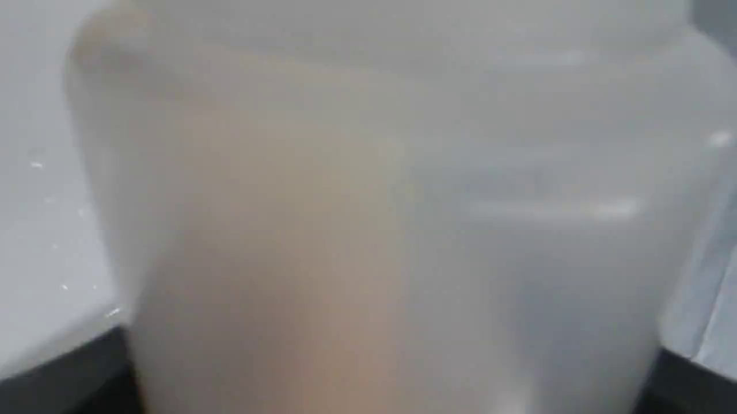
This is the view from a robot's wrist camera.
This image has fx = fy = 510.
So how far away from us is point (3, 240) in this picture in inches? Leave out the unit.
8.5
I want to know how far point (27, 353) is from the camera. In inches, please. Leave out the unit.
9.3
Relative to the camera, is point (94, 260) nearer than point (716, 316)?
Yes
